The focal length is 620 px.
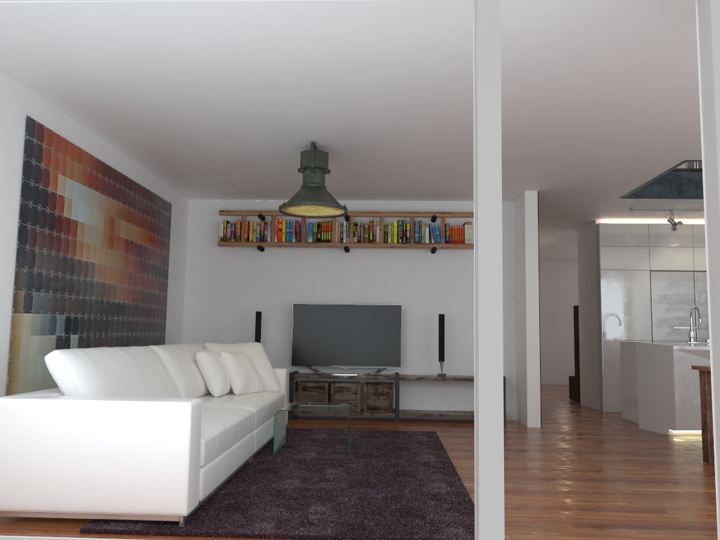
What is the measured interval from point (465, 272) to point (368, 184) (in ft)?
5.26

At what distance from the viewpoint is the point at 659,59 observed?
3.52 meters

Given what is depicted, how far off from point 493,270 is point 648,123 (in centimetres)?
304

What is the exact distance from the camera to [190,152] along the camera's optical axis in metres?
5.49

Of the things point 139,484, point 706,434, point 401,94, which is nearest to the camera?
point 139,484

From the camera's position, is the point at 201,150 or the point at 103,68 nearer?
the point at 103,68

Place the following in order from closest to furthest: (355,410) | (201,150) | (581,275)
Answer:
(201,150) < (355,410) < (581,275)

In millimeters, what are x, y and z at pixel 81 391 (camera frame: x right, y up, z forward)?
(-1448, -630, 3238)

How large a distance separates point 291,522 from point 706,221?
227cm

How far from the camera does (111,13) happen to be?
10.2ft

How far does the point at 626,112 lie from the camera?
4364 millimetres

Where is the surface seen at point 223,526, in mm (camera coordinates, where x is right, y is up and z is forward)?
(-642, -1213, 2944)

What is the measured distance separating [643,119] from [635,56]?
1114mm

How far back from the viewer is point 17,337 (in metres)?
3.99

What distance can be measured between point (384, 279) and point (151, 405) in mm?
4492

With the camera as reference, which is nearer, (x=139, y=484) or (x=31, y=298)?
(x=139, y=484)

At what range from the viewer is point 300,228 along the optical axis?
23.9 feet

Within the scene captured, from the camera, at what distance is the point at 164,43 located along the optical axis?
3.42m

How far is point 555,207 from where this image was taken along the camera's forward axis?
755cm

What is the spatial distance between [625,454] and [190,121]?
4.32 meters

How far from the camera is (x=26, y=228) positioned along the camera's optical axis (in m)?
4.07

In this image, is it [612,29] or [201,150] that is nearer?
[612,29]

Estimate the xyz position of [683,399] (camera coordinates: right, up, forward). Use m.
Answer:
(3.16, -1.26, 6.08)
